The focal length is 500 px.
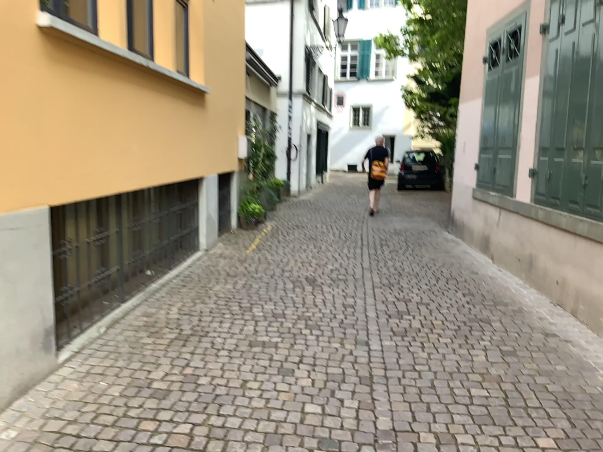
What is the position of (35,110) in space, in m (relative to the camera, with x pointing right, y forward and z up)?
(-1.45, 2.79, 0.64)

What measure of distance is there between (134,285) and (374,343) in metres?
2.16

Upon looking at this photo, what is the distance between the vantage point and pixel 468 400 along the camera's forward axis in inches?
114

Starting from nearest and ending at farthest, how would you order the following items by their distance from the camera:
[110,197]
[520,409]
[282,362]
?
1. [520,409]
2. [282,362]
3. [110,197]

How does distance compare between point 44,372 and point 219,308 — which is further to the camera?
point 219,308

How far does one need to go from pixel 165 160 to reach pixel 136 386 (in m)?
2.55

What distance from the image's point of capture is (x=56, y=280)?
3.24m

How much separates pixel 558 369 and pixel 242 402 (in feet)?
6.76

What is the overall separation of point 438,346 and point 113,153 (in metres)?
2.82

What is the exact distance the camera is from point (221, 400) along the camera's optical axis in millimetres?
2814

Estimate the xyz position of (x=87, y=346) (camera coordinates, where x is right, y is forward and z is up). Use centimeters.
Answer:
(-144, 346, -83)

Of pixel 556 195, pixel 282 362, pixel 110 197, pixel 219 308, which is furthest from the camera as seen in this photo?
pixel 556 195

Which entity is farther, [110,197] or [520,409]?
[110,197]

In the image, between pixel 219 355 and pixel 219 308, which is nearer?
pixel 219 355

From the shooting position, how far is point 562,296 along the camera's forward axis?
14.5 ft

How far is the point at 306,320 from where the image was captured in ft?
13.6

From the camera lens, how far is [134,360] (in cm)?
327

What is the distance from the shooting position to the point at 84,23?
335 cm

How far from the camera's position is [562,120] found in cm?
453

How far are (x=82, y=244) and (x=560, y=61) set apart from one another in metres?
4.37

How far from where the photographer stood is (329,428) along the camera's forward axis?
260 cm

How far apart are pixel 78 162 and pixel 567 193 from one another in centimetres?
399

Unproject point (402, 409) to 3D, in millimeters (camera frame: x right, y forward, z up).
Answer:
(596, 2816, -1030)
